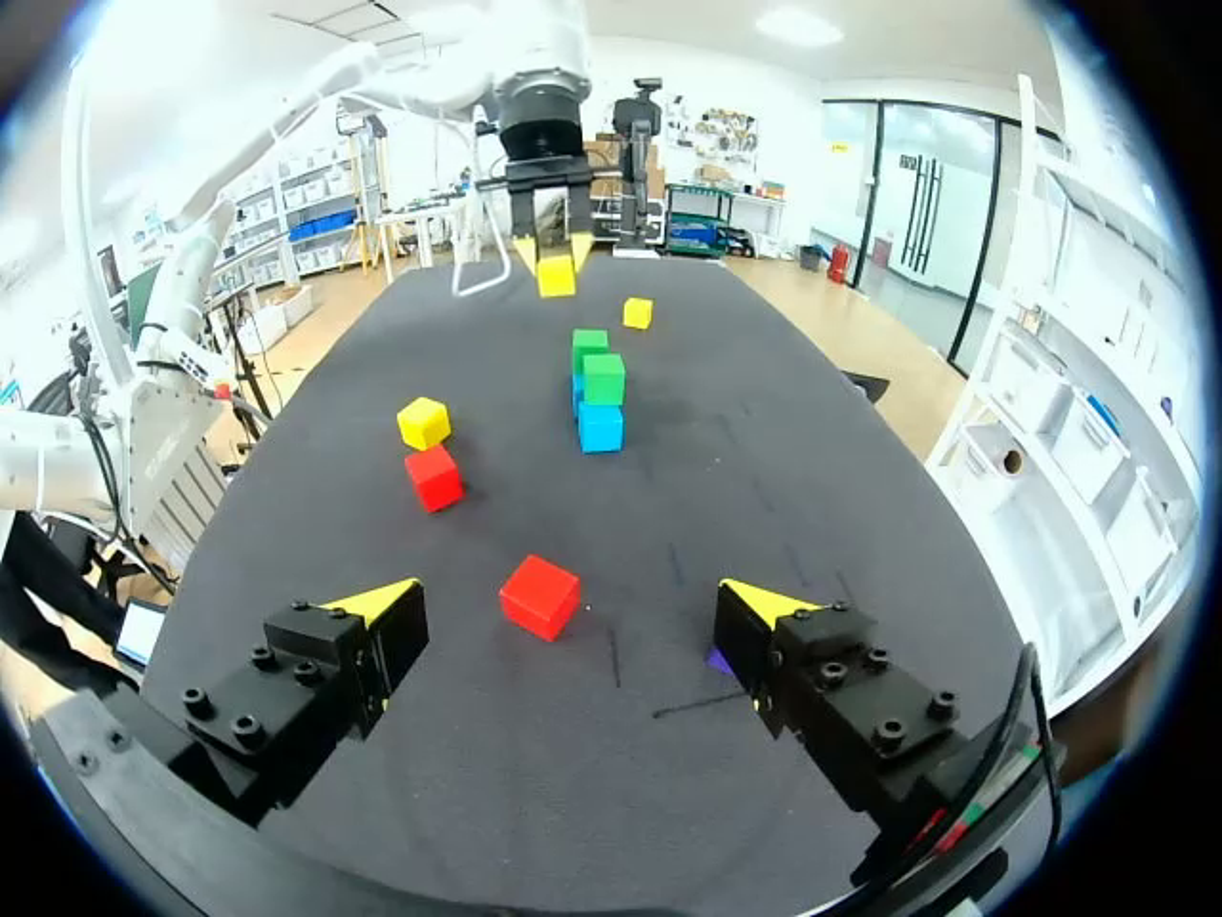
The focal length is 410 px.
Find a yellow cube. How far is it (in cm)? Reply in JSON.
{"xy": [426, 419], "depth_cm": 29.9}
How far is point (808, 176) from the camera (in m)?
3.644
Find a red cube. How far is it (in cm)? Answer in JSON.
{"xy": [434, 476], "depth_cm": 25.3}
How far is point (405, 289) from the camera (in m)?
0.638
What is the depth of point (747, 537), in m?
0.254
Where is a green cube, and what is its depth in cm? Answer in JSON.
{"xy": [604, 371], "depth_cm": 29.6}
